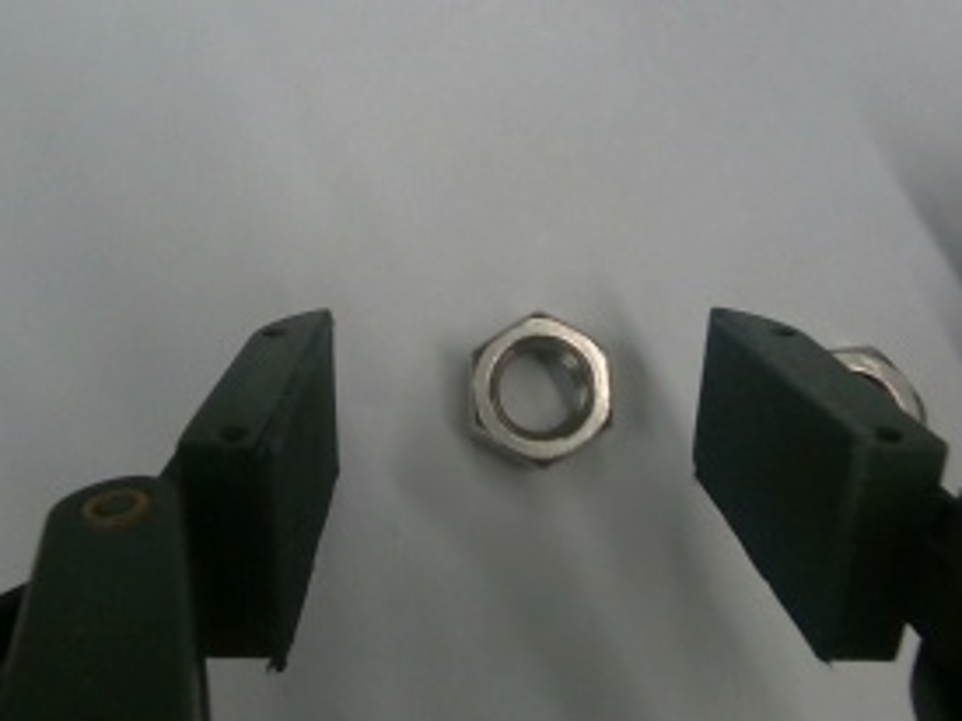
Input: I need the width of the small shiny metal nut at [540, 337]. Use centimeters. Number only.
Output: 2.0
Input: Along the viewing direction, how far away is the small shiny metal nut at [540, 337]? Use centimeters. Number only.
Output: 11.3
